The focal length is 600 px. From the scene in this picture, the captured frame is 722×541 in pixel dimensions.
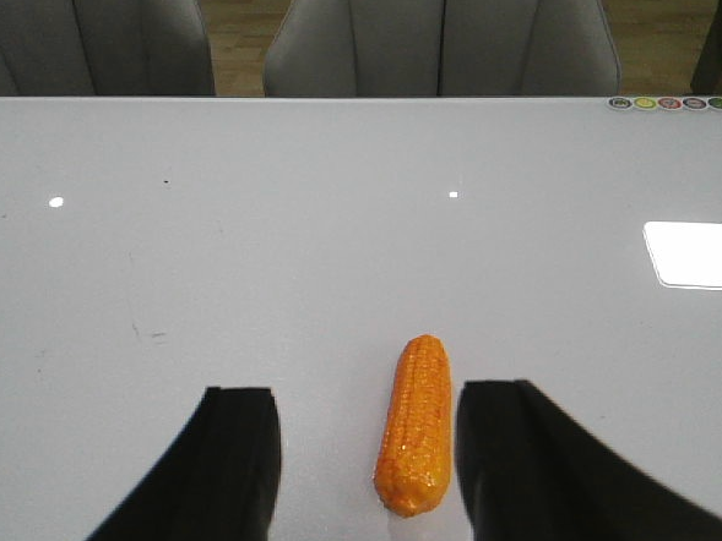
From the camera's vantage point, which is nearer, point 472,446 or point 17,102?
point 472,446

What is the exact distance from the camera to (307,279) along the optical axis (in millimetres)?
543

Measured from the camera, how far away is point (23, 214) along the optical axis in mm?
626

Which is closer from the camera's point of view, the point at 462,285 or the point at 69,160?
the point at 462,285

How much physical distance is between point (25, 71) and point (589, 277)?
100.7cm

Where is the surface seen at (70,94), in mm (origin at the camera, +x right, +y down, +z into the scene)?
(-527, -319, 1096)

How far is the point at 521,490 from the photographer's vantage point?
86 millimetres

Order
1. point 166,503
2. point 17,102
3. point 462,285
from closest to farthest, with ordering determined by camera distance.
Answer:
point 166,503 → point 462,285 → point 17,102

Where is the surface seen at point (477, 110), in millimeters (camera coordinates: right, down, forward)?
(142, -196, 741)

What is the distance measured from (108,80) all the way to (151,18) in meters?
0.173

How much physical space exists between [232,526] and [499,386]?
5.6cm

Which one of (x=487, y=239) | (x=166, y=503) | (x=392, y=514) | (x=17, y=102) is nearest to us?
(x=166, y=503)

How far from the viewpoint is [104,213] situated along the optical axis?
24.51 inches

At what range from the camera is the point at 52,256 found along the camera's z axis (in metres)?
0.578

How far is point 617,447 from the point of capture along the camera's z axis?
417 millimetres

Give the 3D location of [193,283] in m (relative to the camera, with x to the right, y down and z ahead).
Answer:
(-0.151, 0.012, 0.544)

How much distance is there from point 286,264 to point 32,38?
2.582 ft

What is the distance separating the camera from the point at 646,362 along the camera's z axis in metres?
0.466

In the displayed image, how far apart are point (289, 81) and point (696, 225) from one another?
54.4 cm

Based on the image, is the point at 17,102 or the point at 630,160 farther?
the point at 17,102

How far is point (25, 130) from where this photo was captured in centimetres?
74.8

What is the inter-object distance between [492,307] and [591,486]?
1.436ft

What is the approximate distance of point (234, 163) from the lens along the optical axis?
679 millimetres
